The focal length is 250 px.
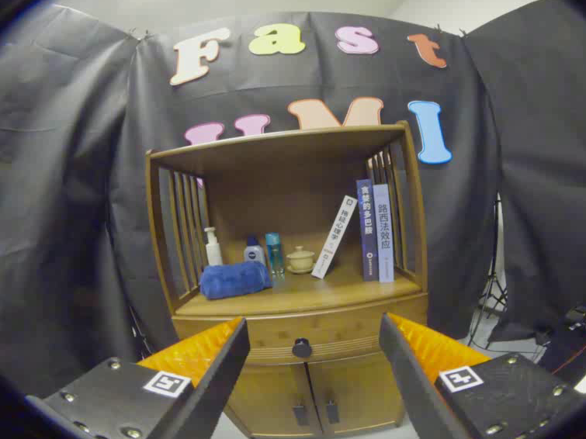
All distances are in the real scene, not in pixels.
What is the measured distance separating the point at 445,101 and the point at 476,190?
48.3 centimetres

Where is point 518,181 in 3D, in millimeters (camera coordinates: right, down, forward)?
(1019, -211, 806)

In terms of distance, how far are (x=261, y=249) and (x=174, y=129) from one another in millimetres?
612

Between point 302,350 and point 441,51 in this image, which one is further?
point 441,51

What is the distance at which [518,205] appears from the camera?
0.83 metres

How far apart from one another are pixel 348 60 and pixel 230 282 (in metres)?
1.05

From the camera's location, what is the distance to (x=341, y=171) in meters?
0.81

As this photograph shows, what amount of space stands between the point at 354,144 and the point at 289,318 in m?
0.47

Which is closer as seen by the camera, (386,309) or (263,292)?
(386,309)

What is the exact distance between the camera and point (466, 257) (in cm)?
90.8

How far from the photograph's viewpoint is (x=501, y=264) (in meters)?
0.93

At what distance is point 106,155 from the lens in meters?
0.72

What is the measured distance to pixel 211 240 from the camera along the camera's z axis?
719 mm

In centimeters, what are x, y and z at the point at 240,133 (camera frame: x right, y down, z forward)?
(-19.1, -34.6, 84.1)

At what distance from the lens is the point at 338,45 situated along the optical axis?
858mm

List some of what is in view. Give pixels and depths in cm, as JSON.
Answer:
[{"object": "lidded cup", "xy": [301, 260], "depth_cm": 71.4}, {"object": "rolled blue towel", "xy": [234, 279], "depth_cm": 57.1}, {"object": "white pump bottle", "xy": [212, 247], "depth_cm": 71.7}, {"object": "wooden cabinet", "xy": [294, 299], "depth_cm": 52.6}, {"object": "round dark knob", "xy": [303, 348], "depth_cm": 43.5}]

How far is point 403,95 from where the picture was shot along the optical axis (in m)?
0.87
